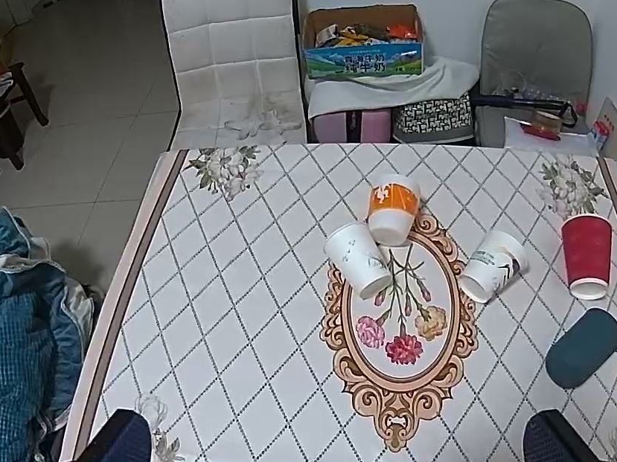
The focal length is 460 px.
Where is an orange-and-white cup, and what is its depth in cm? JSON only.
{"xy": [395, 198], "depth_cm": 64.8}
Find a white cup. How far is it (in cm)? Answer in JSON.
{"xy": [350, 248], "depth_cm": 61.3}
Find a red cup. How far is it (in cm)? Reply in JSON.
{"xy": [589, 231], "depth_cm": 60.3}
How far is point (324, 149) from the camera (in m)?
0.811
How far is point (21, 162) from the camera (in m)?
1.959
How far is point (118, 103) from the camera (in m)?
2.190
